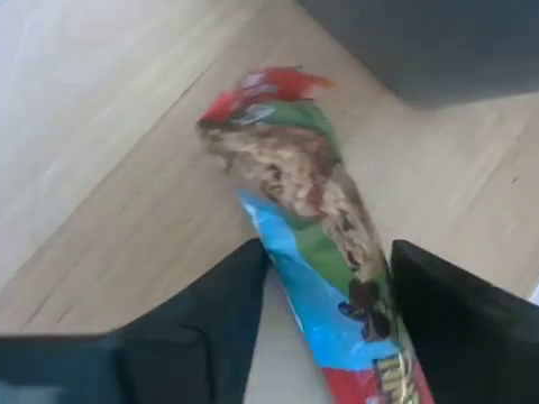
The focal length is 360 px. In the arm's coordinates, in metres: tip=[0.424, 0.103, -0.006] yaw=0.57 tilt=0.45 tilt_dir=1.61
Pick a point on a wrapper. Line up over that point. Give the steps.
Wrapper: pixel (323, 282)
Where the gripper would land: (329, 263)
Offset right in the picture ≈ -0.008 m
Offset up in the picture ≈ -0.002 m
Picture right, in the arm's axes = (cos(yaw), sin(yaw)) = (cos(0.57), sin(0.57)) = (0.842, 0.540)
Picture up, in the arm's axes = (-sin(yaw), cos(yaw)) = (-0.540, 0.842)
Move = offset right · picture right + offset up · picture up = -0.008 · (0.842, 0.540) + (-0.002) · (-0.540, 0.842) = (-0.006, -0.006) m
Target = tip + move = (0.424, 0.103) + (-0.006, -0.006) = (0.418, 0.097) m
Length of the move = √((-0.006)² + (-0.006)²) = 0.008 m
Lined up before moving (within 0.02 m)? 0.008 < 0.02, so yes
